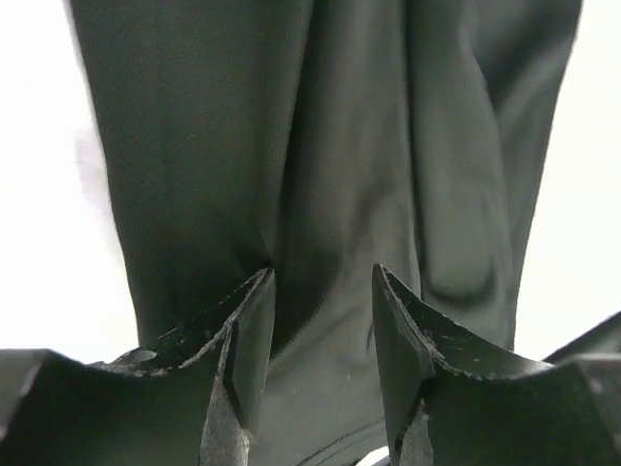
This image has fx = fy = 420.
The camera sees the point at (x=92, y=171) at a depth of 0.12 m.
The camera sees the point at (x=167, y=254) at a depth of 0.13 m.
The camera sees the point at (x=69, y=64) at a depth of 0.11 m.
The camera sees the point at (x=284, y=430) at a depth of 0.19 m.
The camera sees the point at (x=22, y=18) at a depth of 0.10 m.
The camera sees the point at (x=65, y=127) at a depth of 0.11 m.
